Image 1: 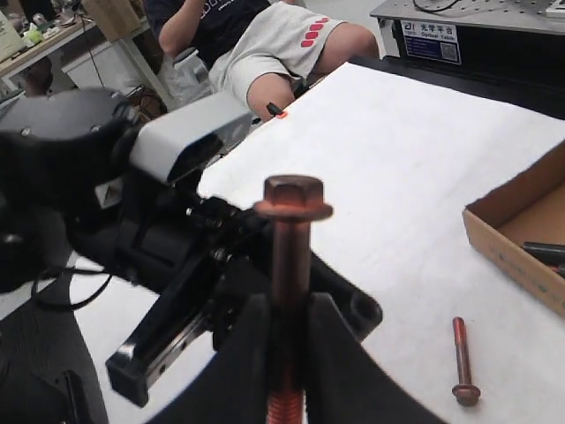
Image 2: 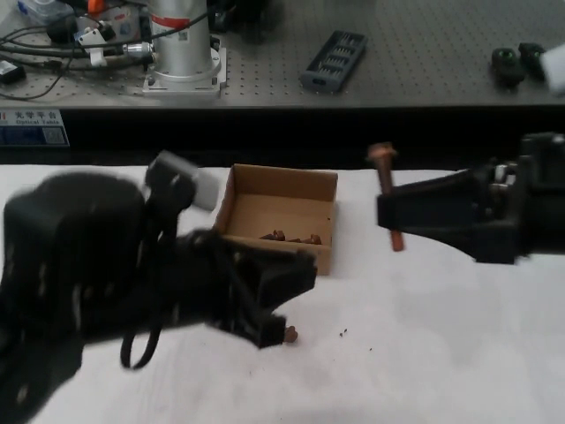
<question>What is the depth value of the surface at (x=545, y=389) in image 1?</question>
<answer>Approximately 32.2 centimetres</answer>
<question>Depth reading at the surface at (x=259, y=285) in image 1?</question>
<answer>Approximately 19.5 centimetres</answer>
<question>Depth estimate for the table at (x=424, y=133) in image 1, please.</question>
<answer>Approximately 58.0 centimetres</answer>
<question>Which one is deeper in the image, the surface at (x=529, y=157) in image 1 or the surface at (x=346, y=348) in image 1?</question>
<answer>The surface at (x=529, y=157) in image 1</answer>
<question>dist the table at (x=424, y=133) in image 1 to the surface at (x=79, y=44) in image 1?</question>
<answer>Approximately 252.4 centimetres</answer>
